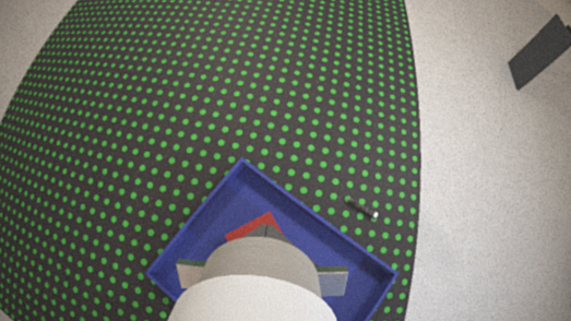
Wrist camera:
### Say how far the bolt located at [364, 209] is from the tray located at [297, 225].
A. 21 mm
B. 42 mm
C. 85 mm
C. 85 mm

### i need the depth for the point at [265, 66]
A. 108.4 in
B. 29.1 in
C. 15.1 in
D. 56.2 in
C. 15.1 in

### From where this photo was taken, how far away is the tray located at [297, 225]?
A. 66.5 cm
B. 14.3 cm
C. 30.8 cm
C. 30.8 cm

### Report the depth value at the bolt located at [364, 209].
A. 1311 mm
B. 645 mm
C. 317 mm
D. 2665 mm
C. 317 mm

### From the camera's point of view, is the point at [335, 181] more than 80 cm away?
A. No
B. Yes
A. No

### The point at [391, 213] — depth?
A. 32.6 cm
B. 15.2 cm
A. 32.6 cm

